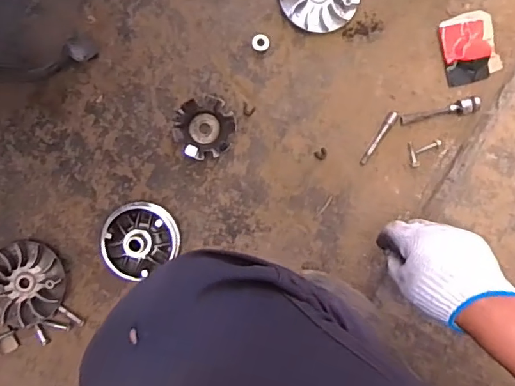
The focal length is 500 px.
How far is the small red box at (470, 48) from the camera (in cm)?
67.3
